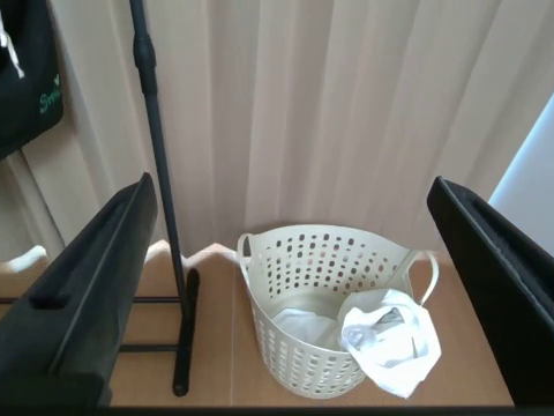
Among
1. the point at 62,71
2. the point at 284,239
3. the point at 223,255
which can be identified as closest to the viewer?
the point at 62,71

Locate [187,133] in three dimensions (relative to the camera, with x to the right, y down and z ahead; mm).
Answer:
(-239, -200, 998)

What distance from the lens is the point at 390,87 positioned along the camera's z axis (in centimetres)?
94.0

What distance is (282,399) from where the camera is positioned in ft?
3.222

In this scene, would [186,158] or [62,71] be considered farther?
[186,158]

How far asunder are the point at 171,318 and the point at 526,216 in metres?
1.077

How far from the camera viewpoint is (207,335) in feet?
3.612

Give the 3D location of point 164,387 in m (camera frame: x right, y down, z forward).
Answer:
(-0.298, 0.477, 0.979)

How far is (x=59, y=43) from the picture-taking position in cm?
77.0

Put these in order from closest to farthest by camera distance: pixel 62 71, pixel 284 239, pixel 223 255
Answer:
pixel 62 71 < pixel 284 239 < pixel 223 255

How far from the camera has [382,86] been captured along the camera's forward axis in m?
0.937

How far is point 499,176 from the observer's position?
3.772ft

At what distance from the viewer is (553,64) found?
35.92 inches

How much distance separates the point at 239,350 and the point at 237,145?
1.927 ft

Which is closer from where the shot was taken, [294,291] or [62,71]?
[62,71]

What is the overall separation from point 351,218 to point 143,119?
71.8 centimetres

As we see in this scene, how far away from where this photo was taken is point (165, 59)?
84.8 cm

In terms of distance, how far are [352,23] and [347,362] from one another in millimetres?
730

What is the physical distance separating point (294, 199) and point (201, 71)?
47.8 centimetres

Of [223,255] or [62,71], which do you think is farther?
[223,255]

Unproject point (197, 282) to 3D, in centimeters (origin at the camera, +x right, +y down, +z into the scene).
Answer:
(-26.0, 24.6, 123.2)

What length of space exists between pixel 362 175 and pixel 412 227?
31.7 cm

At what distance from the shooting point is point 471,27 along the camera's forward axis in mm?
847
